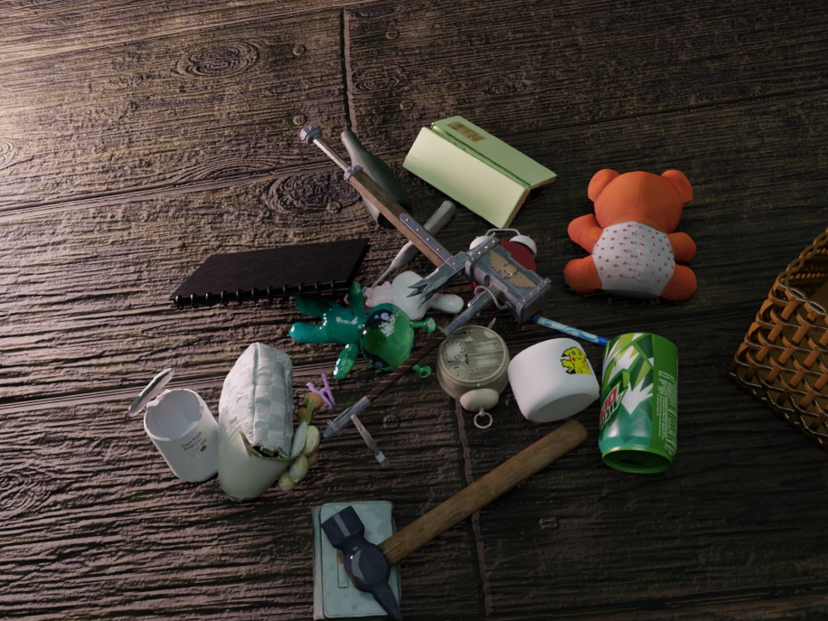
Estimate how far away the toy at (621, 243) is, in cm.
105.4
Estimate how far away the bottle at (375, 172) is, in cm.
117.8
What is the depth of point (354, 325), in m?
1.016
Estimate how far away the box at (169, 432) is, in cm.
97.6
